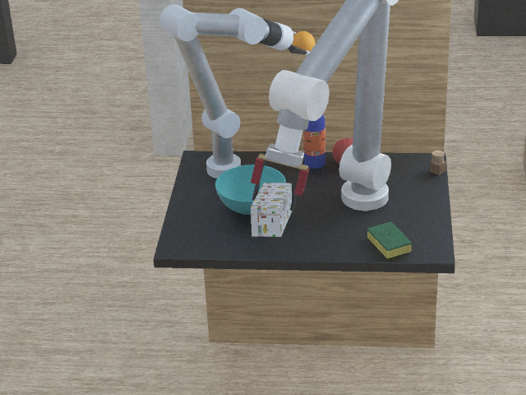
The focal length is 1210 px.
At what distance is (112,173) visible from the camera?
16.885ft

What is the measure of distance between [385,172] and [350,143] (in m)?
0.206

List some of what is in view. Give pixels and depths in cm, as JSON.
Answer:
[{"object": "sponge", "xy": [389, 239], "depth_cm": 300.7}, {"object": "bottle", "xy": [315, 143], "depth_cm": 332.6}]

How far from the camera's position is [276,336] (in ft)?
13.539

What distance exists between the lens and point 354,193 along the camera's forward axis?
10.445 ft

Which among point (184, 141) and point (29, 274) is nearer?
point (29, 274)

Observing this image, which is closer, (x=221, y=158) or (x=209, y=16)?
(x=209, y=16)

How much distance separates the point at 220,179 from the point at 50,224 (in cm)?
178.1

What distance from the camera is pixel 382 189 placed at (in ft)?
10.484

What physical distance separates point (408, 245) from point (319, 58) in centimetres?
54.5

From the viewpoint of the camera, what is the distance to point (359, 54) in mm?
3012

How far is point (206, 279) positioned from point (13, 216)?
1.206 meters

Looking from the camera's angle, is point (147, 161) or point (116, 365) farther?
point (147, 161)

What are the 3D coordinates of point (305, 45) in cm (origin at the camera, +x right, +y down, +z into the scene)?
(11.6, -41.7, 333.2)

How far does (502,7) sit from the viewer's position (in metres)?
6.060

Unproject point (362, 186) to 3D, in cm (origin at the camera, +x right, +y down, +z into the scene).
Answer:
(25.8, -2.9, 316.3)

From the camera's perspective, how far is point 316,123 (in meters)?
3.294

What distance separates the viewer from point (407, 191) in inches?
127.94
